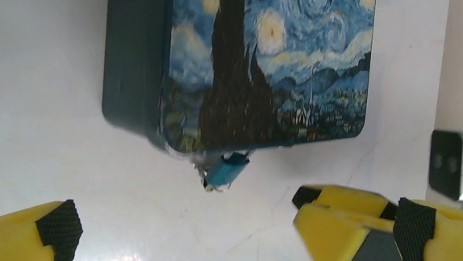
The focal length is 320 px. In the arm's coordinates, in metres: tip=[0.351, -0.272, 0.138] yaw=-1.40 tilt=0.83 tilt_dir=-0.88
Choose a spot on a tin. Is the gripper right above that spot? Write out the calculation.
Tin: at (269, 27)
Going straight down, the gripper lands at: (91, 150)
Error right in the image: about 0.073 m
Error up in the image: about 0.068 m
Image right, in the arm's axes = (cos(yaw), sin(yaw)) = (cos(-1.40), sin(-1.40)) = (0.170, -0.985)
Image up, in the arm's axes = (-sin(yaw), cos(yaw)) = (0.985, 0.170)
Move = error right * image right + error up * image up = 0.073 * (0.170, -0.985) + 0.068 * (0.985, 0.170) = (0.079, -0.060) m
New position = tip + move = (0.351, -0.272) + (0.079, -0.060) = (0.430, -0.332) m
Length of the move = sqrt(0.079^2 + (-0.060)^2) = 0.099 m
Lined up (within 0.02 m)? 0.099 >= 0.02, so no
